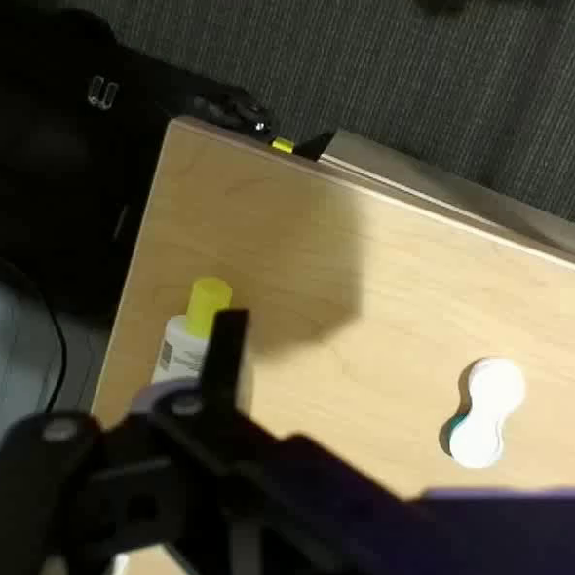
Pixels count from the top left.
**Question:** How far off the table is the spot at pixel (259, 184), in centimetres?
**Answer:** 0.0 cm

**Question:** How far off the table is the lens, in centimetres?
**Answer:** 38.1 cm

